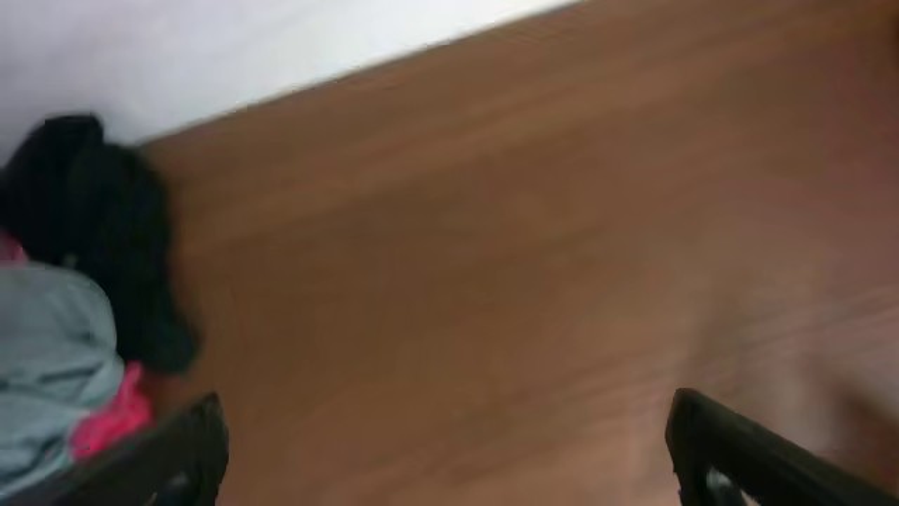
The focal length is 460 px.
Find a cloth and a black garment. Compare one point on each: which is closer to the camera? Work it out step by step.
Cloth: pixel (61, 364), depth ≈ 33.9 cm
Black garment: pixel (82, 191), depth ≈ 41.0 cm
Compare the depths: 33.9 < 41.0
Answer: cloth
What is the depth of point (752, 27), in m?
0.488
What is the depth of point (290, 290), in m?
0.425
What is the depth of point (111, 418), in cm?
35.7
